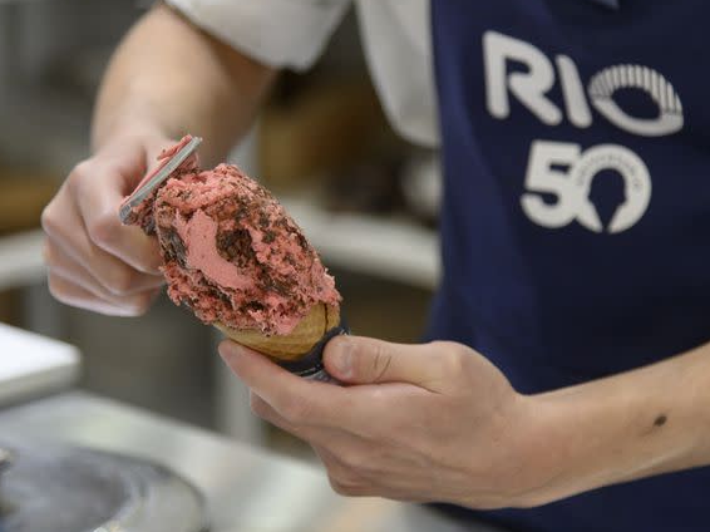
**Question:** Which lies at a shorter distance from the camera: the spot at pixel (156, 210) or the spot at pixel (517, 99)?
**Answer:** The spot at pixel (156, 210)

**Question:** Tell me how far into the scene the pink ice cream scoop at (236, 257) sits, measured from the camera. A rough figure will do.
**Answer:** Approximately 1.2 metres

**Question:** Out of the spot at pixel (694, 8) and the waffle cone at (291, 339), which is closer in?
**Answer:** The waffle cone at (291, 339)

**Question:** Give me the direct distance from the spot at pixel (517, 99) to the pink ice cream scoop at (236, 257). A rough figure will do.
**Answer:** Approximately 0.3 metres

